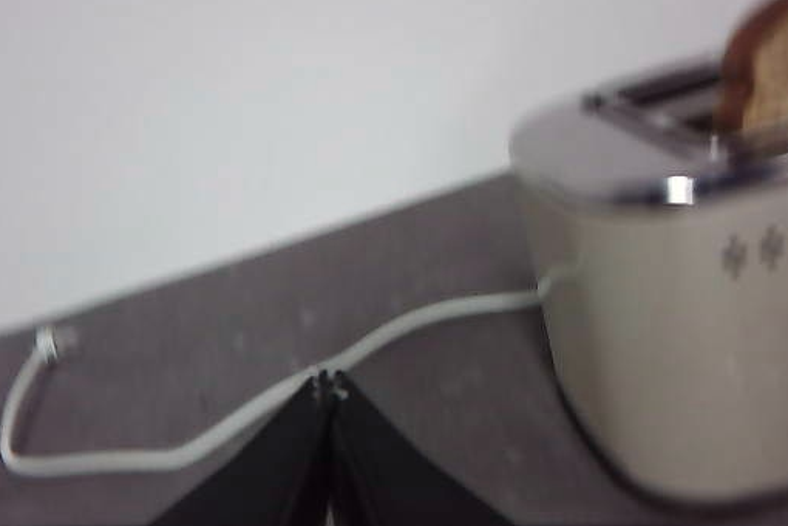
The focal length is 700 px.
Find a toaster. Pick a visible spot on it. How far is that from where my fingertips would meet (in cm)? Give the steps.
Where the fingertips would meet: at (327, 395), depth ≈ 13.3 cm
Toaster: at (668, 232), depth ≈ 25.4 cm
Ahead = object depth - fingertip depth = 25.4 - 13.3 = 12.1 cm
Right of the fingertips ≈ 12.3 cm
Down from the fingertips ≈ -3.4 cm
Straight-line distance = √(ahead² + right² + down²) = √(12.1² + 12.3² + (-3.4)²) = 17.6 cm
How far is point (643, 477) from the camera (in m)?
0.332
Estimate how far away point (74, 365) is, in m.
0.704
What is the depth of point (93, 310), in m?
0.818
